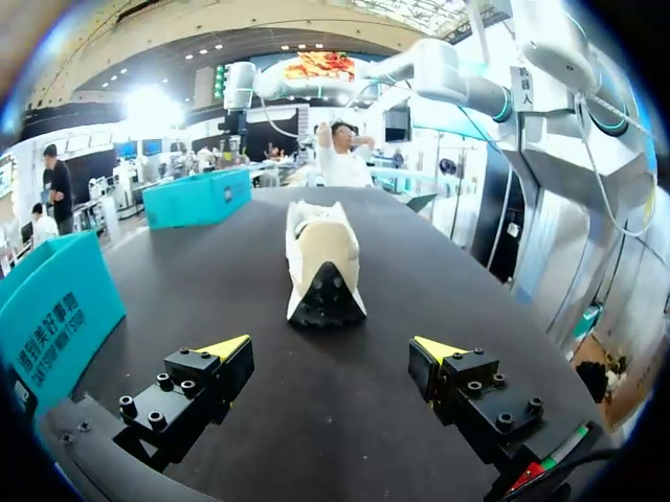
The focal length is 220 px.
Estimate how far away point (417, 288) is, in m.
0.327
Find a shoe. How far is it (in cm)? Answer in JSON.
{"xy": [321, 256], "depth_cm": 21.1}
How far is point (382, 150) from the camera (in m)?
5.736
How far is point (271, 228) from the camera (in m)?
0.557
